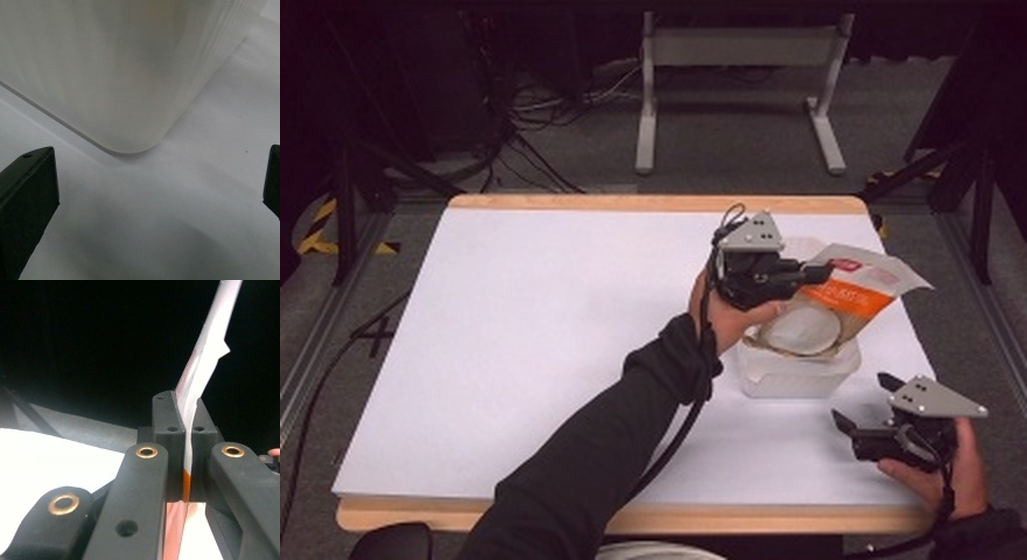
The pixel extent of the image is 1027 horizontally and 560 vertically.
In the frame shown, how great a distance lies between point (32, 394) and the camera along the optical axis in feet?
5.032

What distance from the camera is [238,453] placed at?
0.077 m

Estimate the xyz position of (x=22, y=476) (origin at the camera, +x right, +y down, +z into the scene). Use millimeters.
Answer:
(-161, 78, 358)

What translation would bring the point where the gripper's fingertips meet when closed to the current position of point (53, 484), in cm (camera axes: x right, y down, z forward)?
(-13.5, 8.1, 23.6)

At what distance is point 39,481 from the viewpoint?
352mm

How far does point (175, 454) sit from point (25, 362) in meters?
1.533

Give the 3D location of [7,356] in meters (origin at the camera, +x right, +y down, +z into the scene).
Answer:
(-0.684, -0.330, 1.352)

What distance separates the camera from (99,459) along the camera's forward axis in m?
0.398

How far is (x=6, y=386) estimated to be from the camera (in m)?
1.365

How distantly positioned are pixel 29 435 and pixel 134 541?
438 millimetres

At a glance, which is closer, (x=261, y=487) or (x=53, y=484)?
(x=261, y=487)

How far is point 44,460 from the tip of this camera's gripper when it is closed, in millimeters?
328

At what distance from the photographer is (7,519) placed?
0.975 ft

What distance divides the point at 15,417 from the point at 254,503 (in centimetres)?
166.1

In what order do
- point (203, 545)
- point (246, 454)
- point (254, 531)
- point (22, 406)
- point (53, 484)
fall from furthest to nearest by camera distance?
point (22, 406) → point (53, 484) → point (203, 545) → point (246, 454) → point (254, 531)

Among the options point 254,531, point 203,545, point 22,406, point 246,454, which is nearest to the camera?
point 254,531

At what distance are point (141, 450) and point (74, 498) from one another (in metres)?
0.026

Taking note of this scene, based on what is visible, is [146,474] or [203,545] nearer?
[146,474]

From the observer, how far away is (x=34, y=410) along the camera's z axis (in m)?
1.488

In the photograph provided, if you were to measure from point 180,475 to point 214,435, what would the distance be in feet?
0.059

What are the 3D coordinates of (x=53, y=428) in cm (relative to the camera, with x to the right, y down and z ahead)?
(-51.3, 5.2, 153.9)

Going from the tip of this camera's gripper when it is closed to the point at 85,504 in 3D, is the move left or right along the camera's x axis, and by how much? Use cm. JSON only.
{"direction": "left", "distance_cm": 3.1}

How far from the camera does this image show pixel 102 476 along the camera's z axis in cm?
36.4

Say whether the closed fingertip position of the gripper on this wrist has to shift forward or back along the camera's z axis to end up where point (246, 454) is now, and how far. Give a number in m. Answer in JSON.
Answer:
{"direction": "back", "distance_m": 0.037}

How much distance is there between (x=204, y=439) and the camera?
0.085 m

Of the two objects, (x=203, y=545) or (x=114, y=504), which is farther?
(x=203, y=545)
